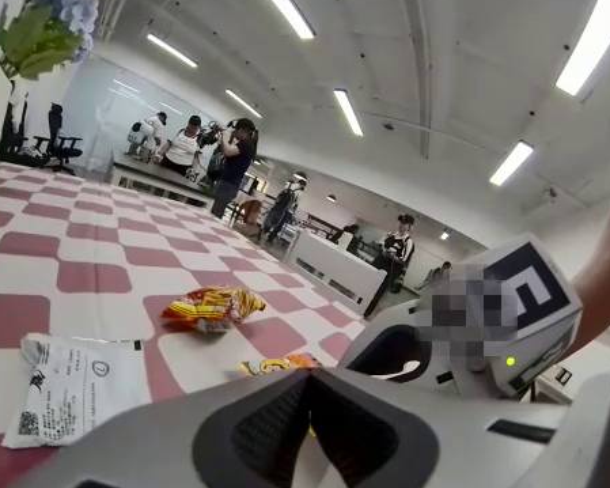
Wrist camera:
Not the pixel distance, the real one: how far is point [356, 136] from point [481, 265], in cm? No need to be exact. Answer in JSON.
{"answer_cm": 525}

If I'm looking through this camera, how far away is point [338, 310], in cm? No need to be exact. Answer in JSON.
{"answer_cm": 43}

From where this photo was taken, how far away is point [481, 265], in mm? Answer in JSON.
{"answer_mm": 120}

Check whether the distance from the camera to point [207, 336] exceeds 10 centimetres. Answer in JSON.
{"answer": true}

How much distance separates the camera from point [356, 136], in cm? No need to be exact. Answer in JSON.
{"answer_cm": 457}

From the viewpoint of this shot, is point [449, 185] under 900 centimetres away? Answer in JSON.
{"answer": true}

